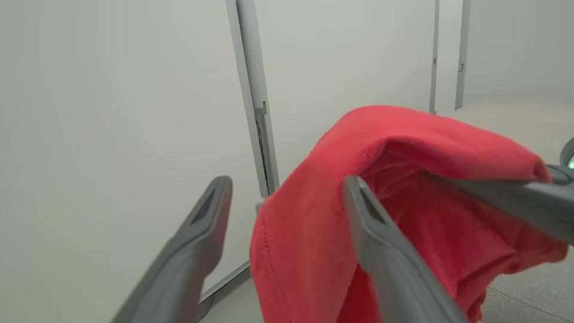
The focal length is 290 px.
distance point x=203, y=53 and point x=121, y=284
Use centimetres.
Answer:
It comes to 51 centimetres.
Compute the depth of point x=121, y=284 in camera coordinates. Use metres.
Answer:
0.59 metres, roughly.
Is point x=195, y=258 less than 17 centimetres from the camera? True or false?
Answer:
True
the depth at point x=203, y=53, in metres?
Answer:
Approximately 0.62 metres.
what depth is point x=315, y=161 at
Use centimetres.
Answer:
Roughly 12 centimetres.
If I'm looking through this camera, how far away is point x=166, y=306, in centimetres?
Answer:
The camera is 6 centimetres from point x=166, y=306.
